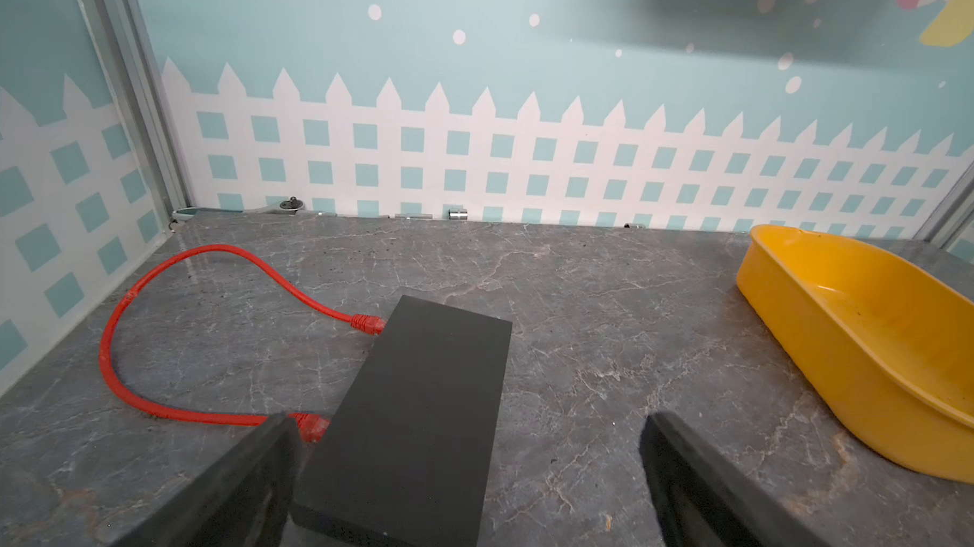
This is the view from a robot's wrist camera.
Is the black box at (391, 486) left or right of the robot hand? left
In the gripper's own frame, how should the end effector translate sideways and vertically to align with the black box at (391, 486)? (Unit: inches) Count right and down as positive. [-1.5, 4.5]
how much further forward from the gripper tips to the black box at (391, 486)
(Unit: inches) 2.1
